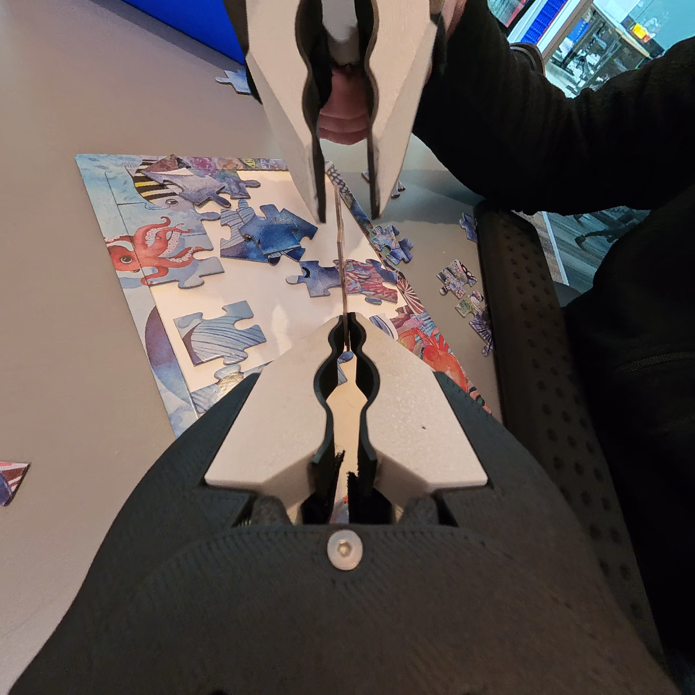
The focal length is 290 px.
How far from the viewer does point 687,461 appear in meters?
0.21

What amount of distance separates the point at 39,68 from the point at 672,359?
52.7 cm

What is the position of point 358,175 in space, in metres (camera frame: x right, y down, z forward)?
(0.012, -0.190, 0.322)

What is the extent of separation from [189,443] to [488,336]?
0.934 feet

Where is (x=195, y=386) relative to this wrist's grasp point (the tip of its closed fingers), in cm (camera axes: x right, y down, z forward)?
(-8.9, 3.8, 1.9)

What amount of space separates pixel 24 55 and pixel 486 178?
42.1 cm

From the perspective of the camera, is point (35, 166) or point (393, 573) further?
point (35, 166)

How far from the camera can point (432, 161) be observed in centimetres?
40.1

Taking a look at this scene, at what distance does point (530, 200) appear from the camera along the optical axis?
0.36 meters

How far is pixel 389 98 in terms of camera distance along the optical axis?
4.07 inches

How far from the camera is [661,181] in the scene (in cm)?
29.2

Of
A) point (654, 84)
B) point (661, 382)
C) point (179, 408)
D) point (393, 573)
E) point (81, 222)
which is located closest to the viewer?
point (393, 573)

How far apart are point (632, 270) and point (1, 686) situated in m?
0.45

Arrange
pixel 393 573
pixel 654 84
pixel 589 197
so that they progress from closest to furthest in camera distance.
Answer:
pixel 393 573, pixel 654 84, pixel 589 197

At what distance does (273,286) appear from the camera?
22.1 centimetres

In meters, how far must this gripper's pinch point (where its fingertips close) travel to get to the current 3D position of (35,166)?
0.23

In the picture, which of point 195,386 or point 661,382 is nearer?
point 195,386

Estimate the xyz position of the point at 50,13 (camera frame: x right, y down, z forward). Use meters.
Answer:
(-0.256, -0.287, 0.251)

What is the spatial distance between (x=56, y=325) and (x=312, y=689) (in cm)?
20.3

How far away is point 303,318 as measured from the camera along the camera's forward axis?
0.22 meters

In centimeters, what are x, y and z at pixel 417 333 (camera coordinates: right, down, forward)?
(6.1, -1.3, 25.5)

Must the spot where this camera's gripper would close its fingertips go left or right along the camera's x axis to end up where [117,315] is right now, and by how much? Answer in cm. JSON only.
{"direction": "left", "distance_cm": 13.5}

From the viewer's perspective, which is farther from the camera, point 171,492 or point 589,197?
point 589,197

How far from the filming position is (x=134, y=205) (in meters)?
0.20

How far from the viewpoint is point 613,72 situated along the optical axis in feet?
11.47

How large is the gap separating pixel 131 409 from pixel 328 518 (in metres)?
0.12

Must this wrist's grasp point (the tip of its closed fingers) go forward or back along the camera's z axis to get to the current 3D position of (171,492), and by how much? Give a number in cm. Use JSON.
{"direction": "back", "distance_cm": 9.0}
